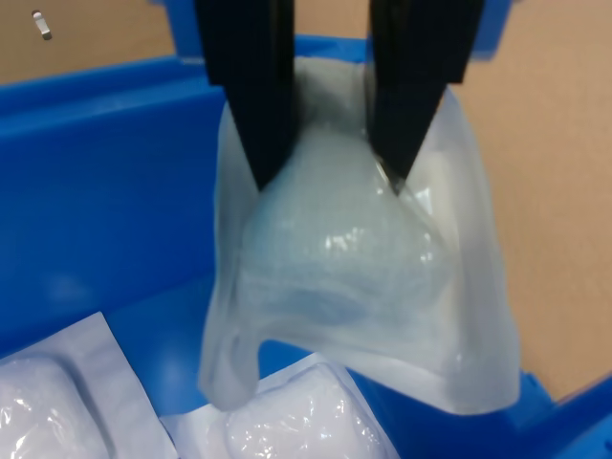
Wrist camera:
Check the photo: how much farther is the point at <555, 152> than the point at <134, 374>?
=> roughly 96 millimetres
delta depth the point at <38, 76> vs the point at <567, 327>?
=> roughly 62 millimetres
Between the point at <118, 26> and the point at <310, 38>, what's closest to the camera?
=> the point at <310, 38>
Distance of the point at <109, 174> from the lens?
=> roughly 178 millimetres
